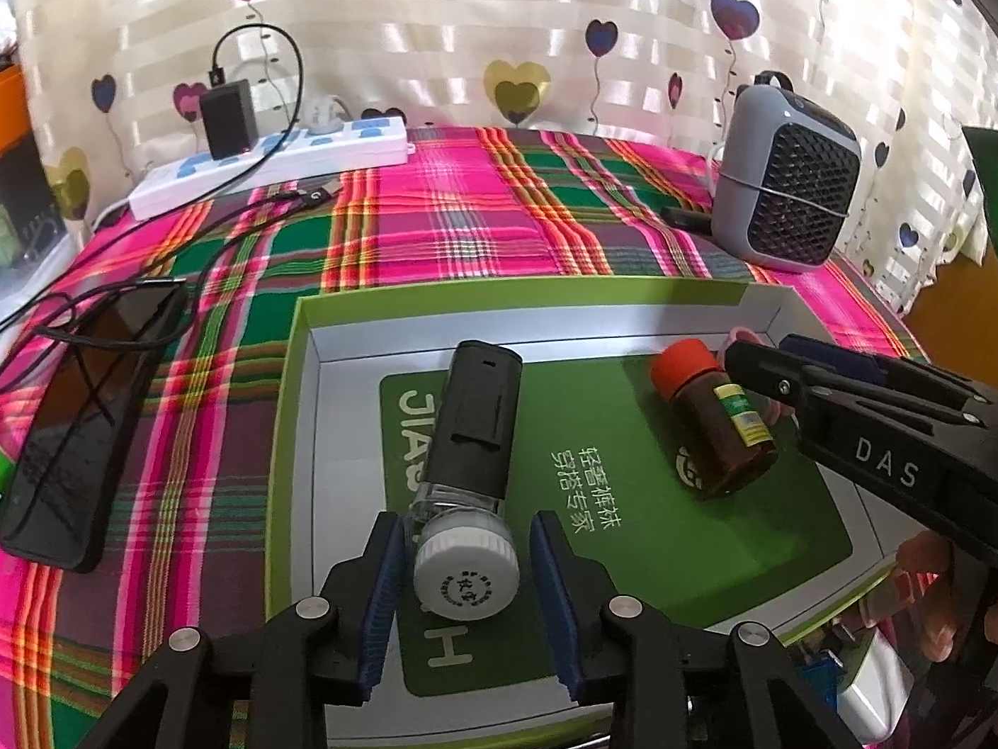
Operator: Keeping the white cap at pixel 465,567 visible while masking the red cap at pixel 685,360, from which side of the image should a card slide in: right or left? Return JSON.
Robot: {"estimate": "right"}
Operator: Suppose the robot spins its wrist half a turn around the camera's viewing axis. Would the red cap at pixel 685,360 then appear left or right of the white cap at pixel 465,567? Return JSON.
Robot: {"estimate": "left"}
